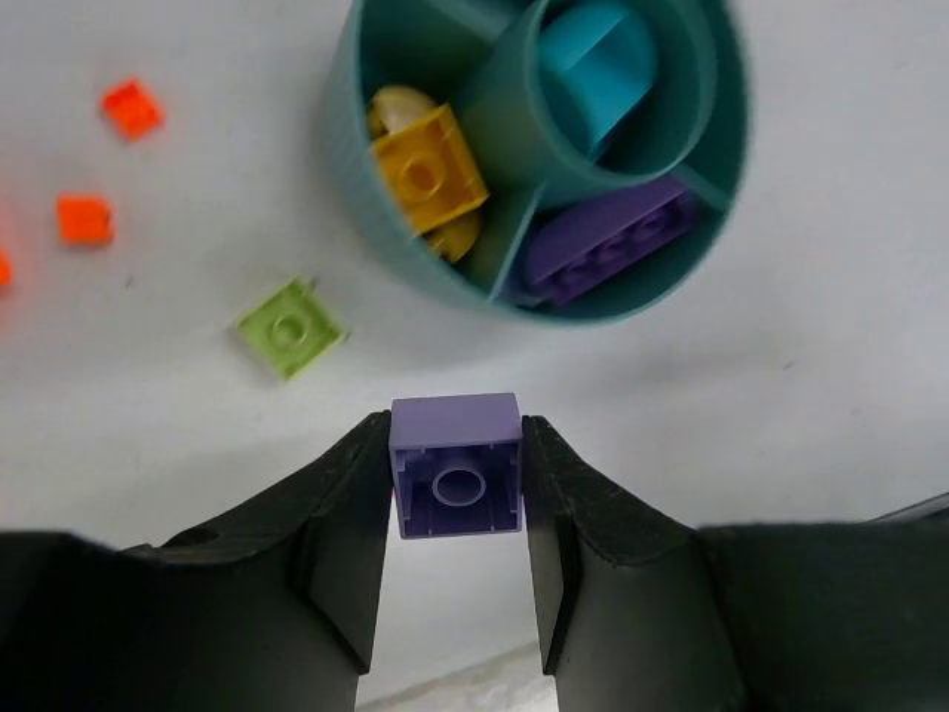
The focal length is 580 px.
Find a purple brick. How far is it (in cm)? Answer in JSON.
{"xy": [452, 444], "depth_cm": 13.4}
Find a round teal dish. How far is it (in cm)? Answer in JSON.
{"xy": [466, 52], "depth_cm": 18.2}
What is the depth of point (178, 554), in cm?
6.3
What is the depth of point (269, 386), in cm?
25.1
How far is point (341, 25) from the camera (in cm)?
24.5
